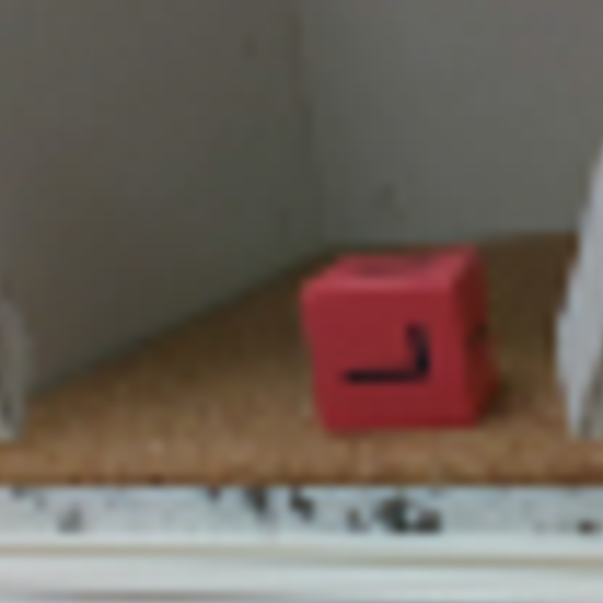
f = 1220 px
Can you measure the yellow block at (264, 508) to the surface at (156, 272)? The camera can't see the yellow block from here.
whats closer to the camera the cork shelf at (191, 458) or the surface at (5, 63) the cork shelf at (191, 458)
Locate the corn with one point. I can't spot any corn.
Where in the image can you see the pink block? (388, 342)
At what distance from the camera does the surface at (423, 446) appear? 26.0 centimetres
